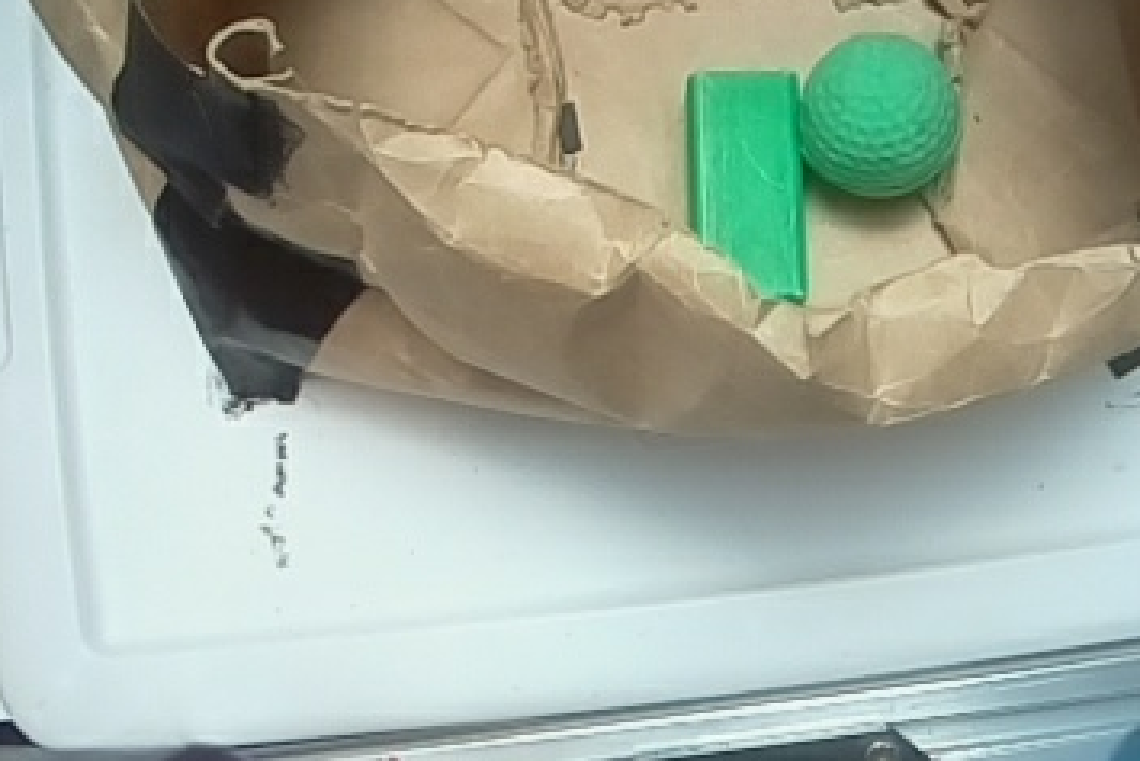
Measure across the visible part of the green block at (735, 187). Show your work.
Physical size: about 3.1 cm
Edge pixels: (688, 189), (803, 186)
Size in the image = sqrt((803 - 688)^2 + (189 - 186)^2) = 115 px
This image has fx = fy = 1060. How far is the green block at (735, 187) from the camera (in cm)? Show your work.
Distance = focal length * physical size / size in the image = 1060 * 3.1 / 115 = 28.6 cm
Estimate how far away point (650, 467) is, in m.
0.29
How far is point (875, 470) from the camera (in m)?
0.29
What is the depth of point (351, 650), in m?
0.29
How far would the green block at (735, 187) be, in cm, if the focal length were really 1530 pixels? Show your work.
Distance = focal length * physical size / size in the image = 1530 * 3.1 / 115 = 41.2 cm
